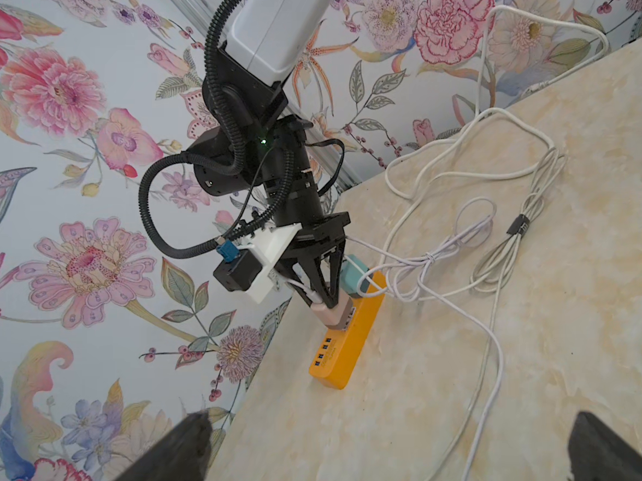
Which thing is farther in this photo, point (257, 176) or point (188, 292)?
point (188, 292)

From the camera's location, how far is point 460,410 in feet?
1.08

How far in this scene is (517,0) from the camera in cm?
54.7

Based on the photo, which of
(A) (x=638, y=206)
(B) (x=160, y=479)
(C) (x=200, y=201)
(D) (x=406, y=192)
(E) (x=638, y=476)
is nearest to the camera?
(E) (x=638, y=476)

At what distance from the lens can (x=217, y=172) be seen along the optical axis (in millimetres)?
413

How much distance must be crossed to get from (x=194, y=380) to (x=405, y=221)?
41.4 centimetres

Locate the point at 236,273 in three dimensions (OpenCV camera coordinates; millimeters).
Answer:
(-74, 28, 361)

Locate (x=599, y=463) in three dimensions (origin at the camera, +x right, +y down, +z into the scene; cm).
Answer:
(6.3, 4.7, 7.4)

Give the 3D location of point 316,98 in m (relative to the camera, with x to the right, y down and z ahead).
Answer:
(-0.006, -0.309, 0.858)

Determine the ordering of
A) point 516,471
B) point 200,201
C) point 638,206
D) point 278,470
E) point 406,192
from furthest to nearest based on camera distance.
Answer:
1. point 200,201
2. point 406,192
3. point 278,470
4. point 638,206
5. point 516,471

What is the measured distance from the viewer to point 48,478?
51.8 centimetres

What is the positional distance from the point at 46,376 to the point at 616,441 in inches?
24.69

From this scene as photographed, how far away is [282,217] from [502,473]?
299 mm

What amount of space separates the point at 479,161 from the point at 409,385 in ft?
1.15

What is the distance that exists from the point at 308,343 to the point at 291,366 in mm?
40

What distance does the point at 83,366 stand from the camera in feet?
1.86

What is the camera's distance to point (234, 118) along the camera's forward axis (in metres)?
0.36

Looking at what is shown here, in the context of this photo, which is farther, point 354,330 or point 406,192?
point 406,192

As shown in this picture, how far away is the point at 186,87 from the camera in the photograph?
2.543ft

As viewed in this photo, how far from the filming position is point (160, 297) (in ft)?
2.12

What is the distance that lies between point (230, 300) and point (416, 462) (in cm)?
45.8

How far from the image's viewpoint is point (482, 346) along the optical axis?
35.2 centimetres

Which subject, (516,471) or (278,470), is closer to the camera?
(516,471)
